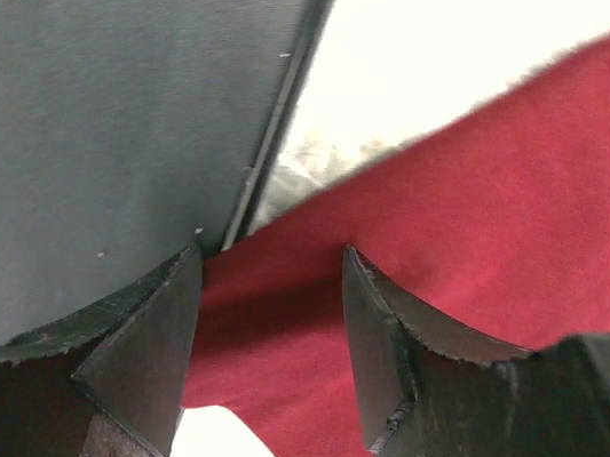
From the wrist camera view, how far is the red cloth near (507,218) from the fingertips in cm?
Answer: 7.8 cm.
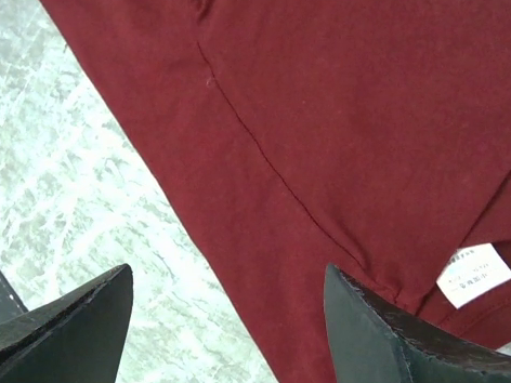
From the wrist camera view, how far is the red cloth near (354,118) from the fingertips in cm?
Answer: 12.6 cm.
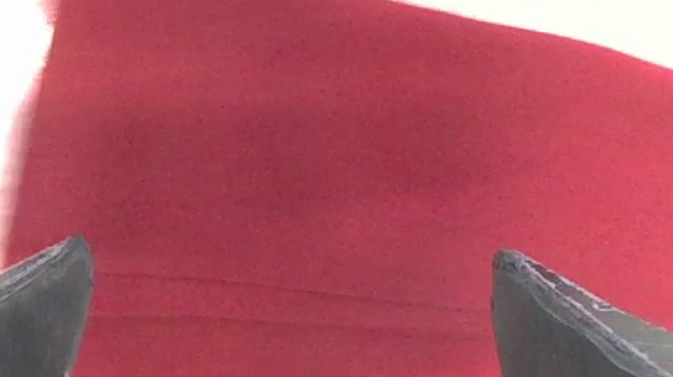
From the wrist camera view, how far is the red cloth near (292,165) from the fingertips in cm?
Answer: 5.8 cm.
